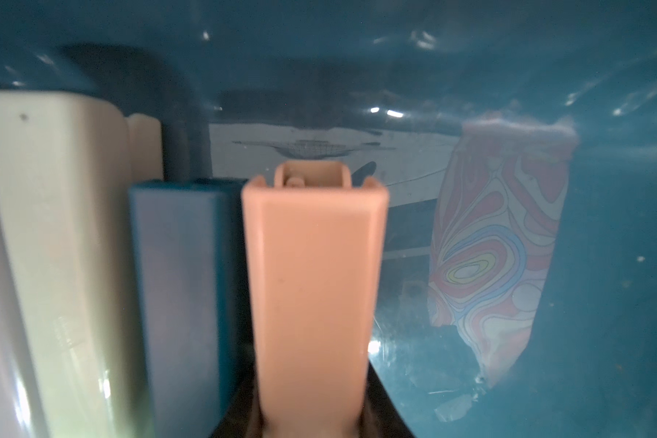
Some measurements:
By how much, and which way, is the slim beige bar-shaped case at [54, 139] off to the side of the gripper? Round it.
6 cm left

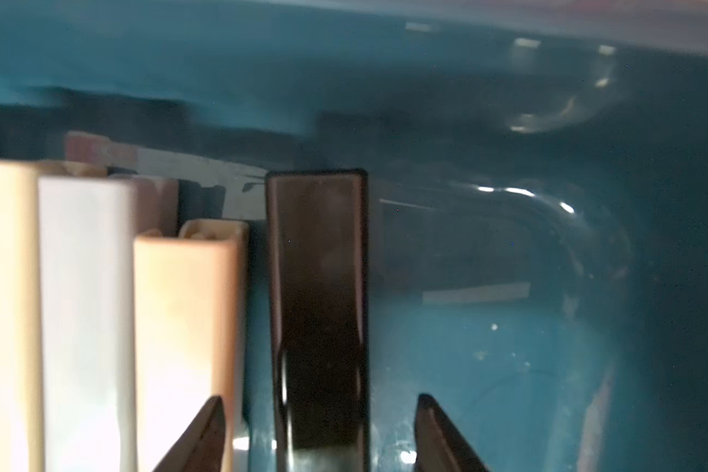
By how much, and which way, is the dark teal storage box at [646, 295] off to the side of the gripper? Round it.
9 cm right

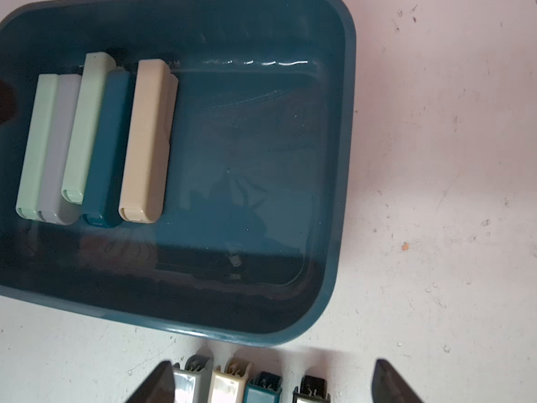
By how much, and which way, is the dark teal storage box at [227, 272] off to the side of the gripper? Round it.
5 cm left

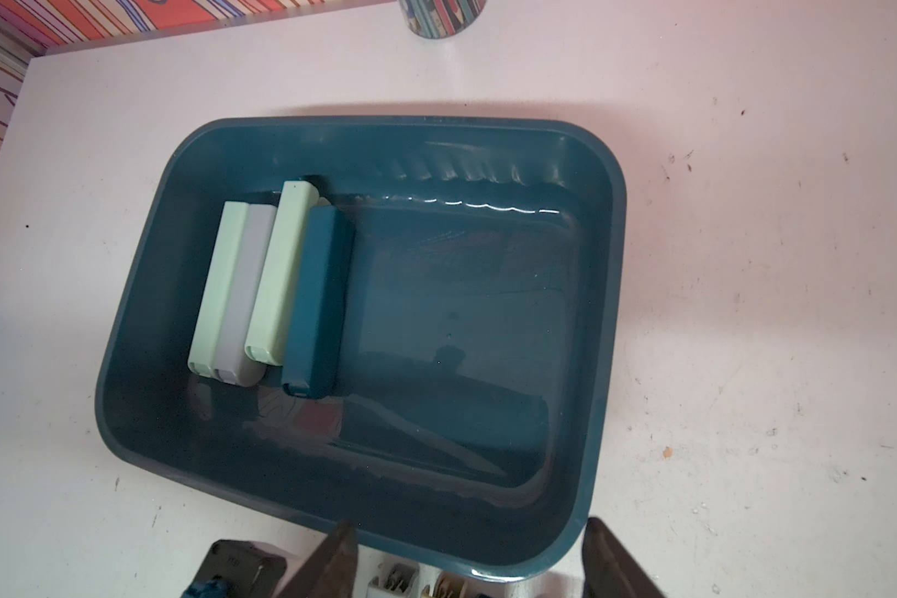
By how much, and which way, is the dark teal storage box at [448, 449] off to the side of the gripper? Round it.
2 cm left

